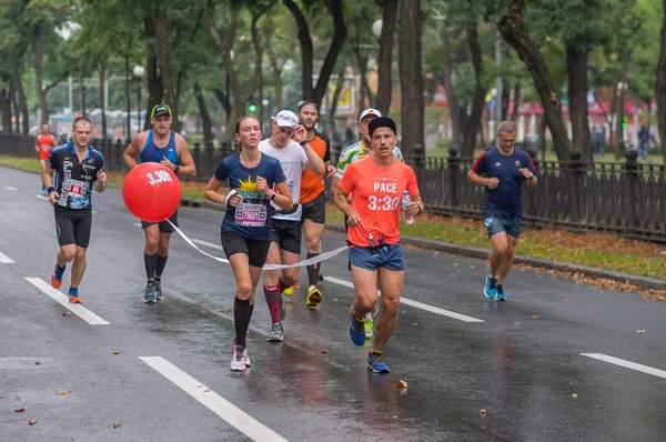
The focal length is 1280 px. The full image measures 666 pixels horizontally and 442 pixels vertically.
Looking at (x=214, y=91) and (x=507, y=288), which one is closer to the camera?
(x=507, y=288)

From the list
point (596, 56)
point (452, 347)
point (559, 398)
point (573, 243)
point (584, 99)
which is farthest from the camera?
point (596, 56)

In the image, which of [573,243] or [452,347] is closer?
[452,347]

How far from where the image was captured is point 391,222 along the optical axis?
9305 millimetres

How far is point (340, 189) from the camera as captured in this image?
9.41 m

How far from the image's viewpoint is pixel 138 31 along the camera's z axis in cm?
4509

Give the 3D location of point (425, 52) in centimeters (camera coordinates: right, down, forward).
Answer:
(488, -886, 6756)

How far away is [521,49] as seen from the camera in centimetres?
2489

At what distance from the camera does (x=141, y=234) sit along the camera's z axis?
21.5m

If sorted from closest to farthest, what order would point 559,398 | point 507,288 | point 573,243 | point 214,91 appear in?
point 559,398, point 507,288, point 573,243, point 214,91

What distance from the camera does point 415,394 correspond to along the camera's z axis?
8703 mm

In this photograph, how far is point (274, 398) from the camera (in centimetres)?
843

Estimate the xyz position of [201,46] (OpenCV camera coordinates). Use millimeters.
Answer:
(-5204, -6917, 50719)

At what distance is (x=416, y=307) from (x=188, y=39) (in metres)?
38.8

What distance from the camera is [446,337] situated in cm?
1145

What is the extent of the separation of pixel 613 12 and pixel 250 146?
2924cm

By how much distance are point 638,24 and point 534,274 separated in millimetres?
39345

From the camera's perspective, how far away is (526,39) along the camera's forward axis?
2477cm

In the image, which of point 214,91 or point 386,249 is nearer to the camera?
point 386,249

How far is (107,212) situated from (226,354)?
1746 centimetres

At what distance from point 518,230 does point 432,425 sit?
6940 millimetres

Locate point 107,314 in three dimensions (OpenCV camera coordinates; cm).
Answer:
(-216, 90, 1227)

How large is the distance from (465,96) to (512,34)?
51659mm
